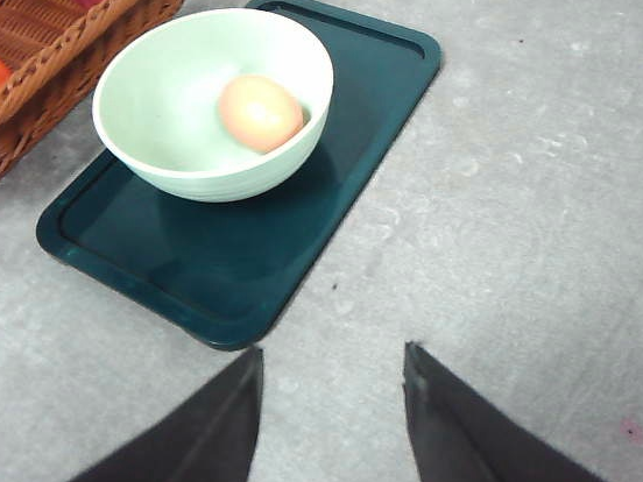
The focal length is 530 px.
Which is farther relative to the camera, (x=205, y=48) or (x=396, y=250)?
(x=205, y=48)

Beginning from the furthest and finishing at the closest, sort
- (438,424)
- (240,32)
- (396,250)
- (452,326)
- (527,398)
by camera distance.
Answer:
(240,32) → (396,250) → (452,326) → (527,398) → (438,424)

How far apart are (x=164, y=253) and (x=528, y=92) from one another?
0.860 feet

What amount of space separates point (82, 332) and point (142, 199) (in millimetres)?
88

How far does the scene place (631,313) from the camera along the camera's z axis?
274 mm

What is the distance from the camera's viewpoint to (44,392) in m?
0.28

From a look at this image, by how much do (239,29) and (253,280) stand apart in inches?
6.27

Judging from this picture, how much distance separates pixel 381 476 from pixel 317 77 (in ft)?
0.71

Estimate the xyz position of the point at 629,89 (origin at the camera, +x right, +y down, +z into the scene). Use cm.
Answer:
(20.9, -10.3, 35.3)

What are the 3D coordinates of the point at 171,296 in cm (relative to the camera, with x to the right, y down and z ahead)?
(-8.2, 3.0, 29.2)

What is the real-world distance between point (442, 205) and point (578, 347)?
0.11 metres

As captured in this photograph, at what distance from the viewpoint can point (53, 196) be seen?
345 mm

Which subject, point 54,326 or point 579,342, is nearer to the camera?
point 579,342

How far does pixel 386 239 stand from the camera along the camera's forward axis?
308 mm

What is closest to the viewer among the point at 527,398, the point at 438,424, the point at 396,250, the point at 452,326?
the point at 438,424

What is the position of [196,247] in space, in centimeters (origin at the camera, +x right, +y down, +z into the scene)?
(-7.4, 0.4, 31.1)

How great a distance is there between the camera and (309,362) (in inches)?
10.81

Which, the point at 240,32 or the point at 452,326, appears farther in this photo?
the point at 240,32

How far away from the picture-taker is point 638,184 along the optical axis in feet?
1.03

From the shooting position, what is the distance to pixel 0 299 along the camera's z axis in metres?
0.31

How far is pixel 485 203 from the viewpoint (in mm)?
316

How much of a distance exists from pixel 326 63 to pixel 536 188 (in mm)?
146

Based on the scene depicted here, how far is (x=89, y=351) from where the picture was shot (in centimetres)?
28.7
